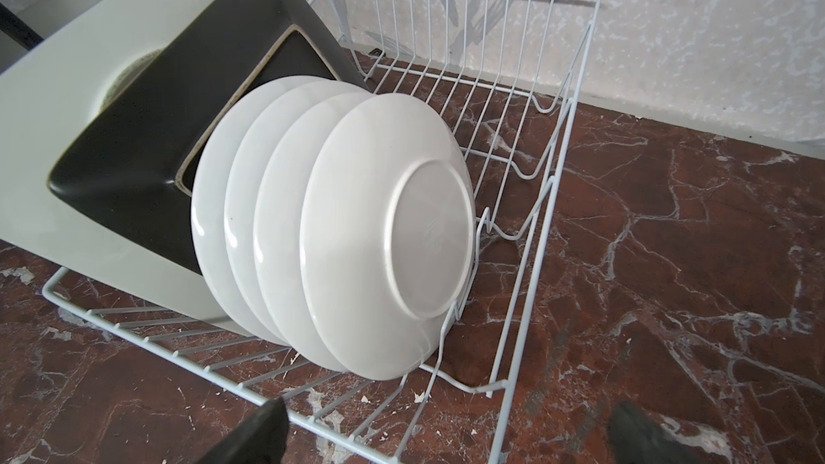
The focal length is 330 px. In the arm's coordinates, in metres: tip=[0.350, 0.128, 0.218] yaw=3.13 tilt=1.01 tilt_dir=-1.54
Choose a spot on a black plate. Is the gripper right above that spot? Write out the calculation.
Black plate: at (123, 173)
Spot straight below the gripper: (460, 431)
Offset right in the image ≈ -0.168 m
Offset up in the image ≈ 0.109 m
Image right, in the arm's axes = (cos(yaw), sin(yaw)) = (cos(3.13), sin(3.13)) = (-1.000, 0.012)
Image up, in the arm's axes = (-sin(yaw), cos(yaw)) = (-0.012, -1.000)
Move = offset right × image right + offset up × image up = -0.168 × (-1.000, 0.012) + 0.109 × (-0.012, -1.000) = (0.167, -0.111) m
Goal = tip + move = (0.350, 0.128) + (0.167, -0.111) = (0.517, 0.017) m
Distance to move = √(0.167² + (-0.111)²) = 0.201 m
Lined up (within 0.02 m)? 0.201 ≥ 0.02, so no
